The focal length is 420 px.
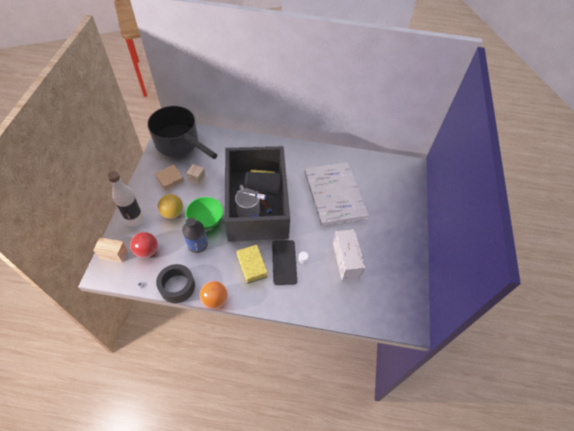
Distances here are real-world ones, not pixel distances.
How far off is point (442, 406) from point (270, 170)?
127.8 cm

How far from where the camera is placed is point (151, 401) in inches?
70.48

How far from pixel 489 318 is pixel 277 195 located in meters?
1.322

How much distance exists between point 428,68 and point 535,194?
62.84 inches

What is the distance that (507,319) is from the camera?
6.713 feet

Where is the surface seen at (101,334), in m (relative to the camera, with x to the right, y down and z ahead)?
(-0.775, 0.495, 1.751)

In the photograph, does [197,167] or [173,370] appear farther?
[173,370]

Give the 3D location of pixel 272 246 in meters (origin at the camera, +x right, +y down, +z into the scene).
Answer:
(-0.046, 0.100, 1.347)

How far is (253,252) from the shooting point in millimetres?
1302

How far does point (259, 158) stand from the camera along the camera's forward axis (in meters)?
1.465

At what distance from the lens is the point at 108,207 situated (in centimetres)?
163.9

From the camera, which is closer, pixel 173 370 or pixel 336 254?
pixel 336 254

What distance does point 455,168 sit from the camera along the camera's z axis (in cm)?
122.0

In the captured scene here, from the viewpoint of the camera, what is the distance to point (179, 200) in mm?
1372

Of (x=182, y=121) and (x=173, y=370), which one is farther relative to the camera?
(x=173, y=370)

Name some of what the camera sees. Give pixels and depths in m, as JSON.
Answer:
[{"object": "sponge", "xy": [252, 264], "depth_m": 1.279}, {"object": "bottle", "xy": [194, 235], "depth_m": 1.254}, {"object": "box", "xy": [169, 177], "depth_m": 1.467}, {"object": "block", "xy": [110, 250], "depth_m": 1.270}]

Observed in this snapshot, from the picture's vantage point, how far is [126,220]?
135.7 centimetres

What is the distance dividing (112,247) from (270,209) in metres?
0.507
